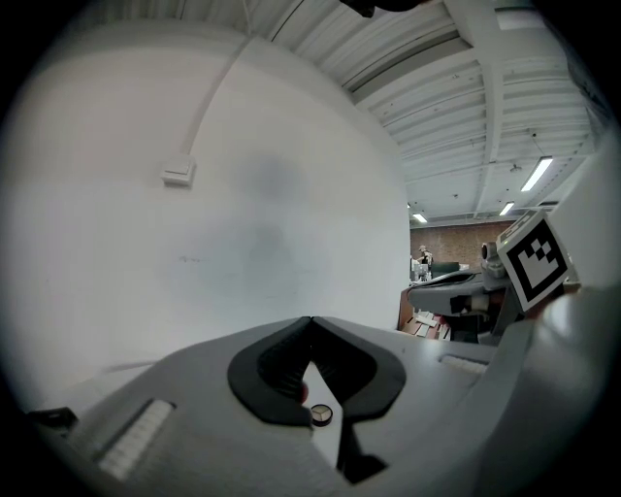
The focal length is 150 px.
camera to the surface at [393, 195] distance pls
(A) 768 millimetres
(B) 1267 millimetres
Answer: B
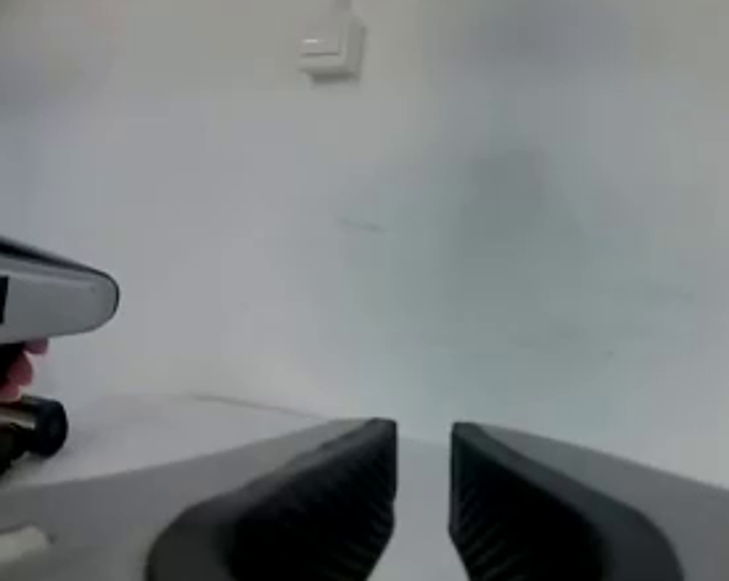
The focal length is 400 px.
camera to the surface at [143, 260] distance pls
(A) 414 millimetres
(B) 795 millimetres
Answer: B
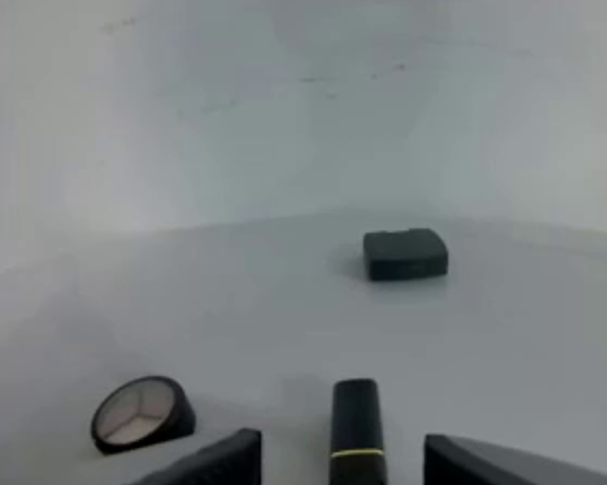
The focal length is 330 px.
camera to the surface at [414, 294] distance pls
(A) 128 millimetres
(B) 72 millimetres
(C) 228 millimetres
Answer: C
